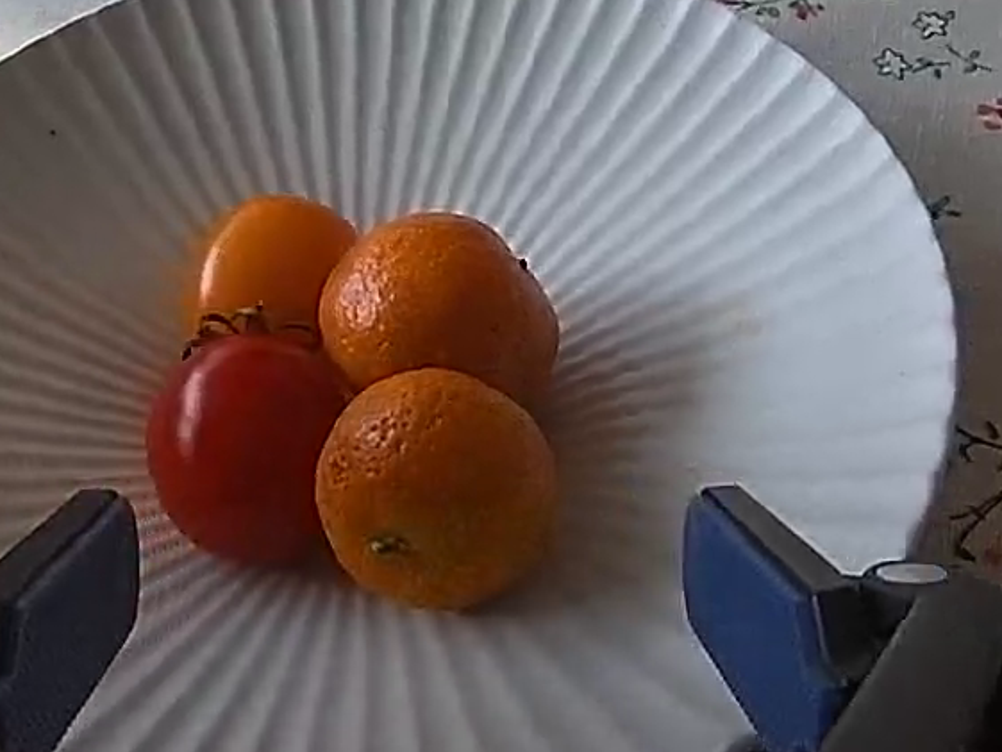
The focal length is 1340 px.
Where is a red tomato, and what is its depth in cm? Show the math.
Location: (245, 413)
Edges: (224, 556), (261, 334)
Span in the image = sqrt((261 - 224)**2 + (556 - 334)**2) = 225 px
Physical span ~ 3.7 cm
Depth = focal length * physical span / span in the image = 1340 * 3.7 / 225 = 22.0 cm
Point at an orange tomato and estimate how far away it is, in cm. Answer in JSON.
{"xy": [275, 243], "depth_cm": 24.0}
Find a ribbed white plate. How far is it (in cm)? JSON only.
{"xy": [733, 243], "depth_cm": 23.6}
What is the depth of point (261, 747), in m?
0.17
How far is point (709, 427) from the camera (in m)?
0.21
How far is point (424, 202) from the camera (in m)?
0.27
